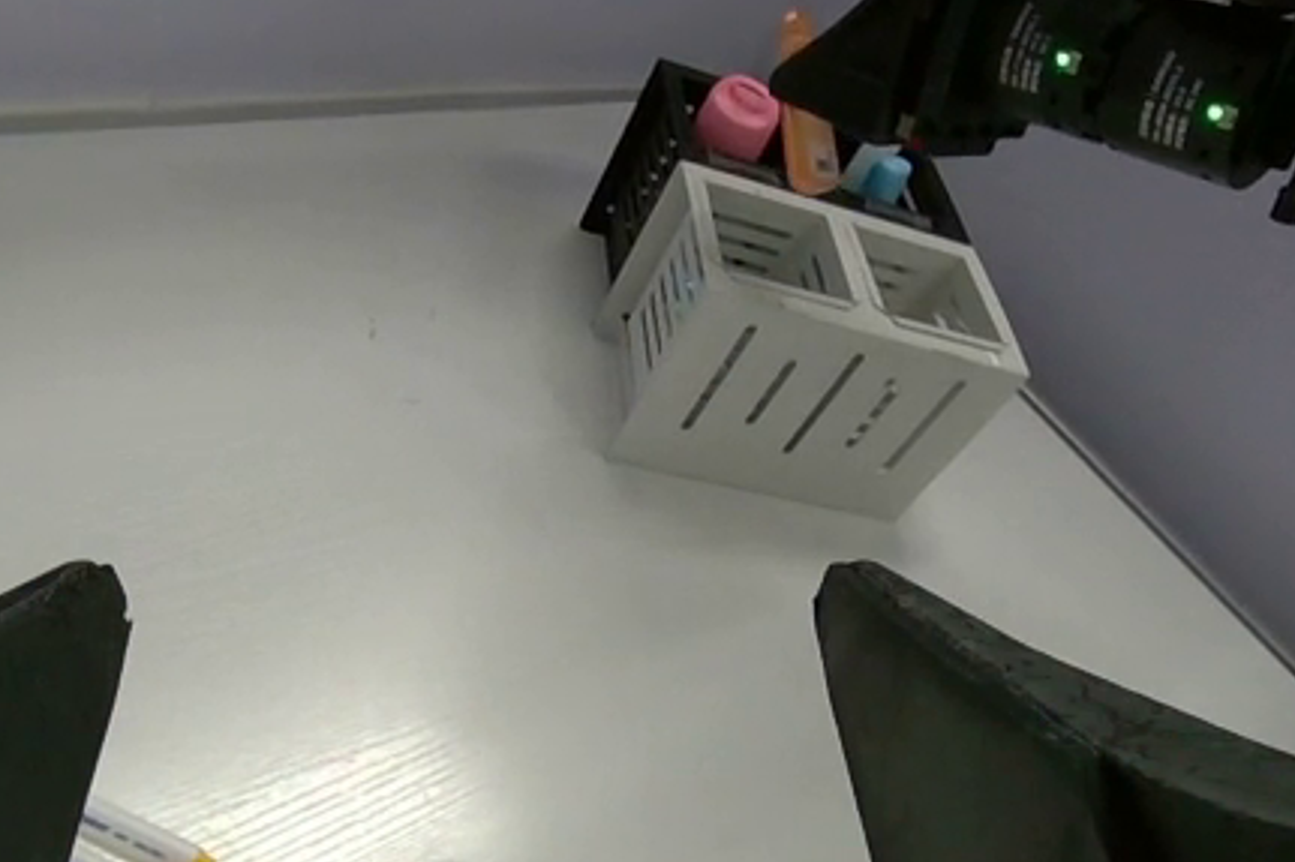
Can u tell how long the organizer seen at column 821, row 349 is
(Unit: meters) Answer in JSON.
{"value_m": 0.222}

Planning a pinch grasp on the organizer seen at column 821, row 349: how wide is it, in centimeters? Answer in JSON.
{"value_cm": 15.8}

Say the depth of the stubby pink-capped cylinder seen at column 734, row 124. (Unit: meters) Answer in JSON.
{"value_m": 0.646}

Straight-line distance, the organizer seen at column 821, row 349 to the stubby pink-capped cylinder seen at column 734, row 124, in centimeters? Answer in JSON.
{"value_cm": 14.4}

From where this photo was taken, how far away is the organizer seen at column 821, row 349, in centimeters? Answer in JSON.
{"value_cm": 59.2}

